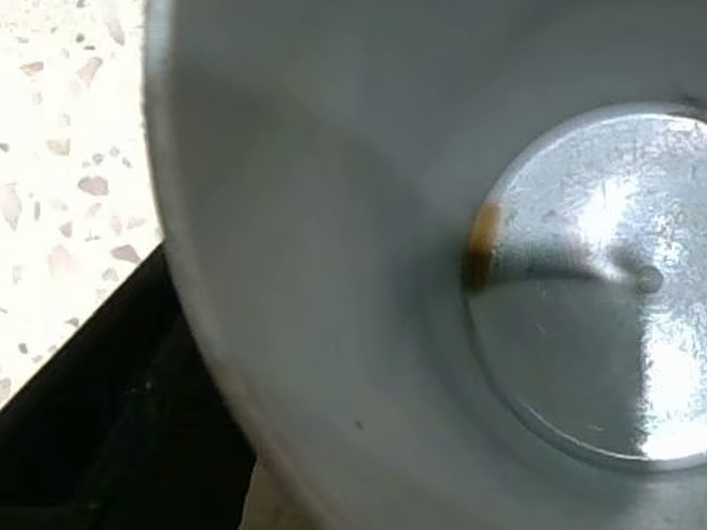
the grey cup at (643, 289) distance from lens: 0.155m
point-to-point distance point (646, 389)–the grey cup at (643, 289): 0.015m
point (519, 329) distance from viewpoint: 0.158m
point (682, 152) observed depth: 0.159m
